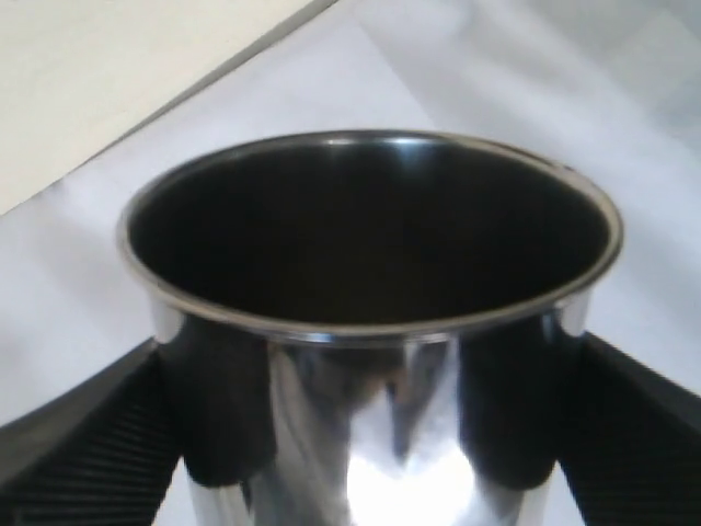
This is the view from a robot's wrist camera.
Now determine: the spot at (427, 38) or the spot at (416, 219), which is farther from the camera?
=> spot at (427, 38)
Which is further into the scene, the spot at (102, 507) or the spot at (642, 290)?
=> spot at (642, 290)
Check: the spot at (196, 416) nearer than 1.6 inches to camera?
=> No
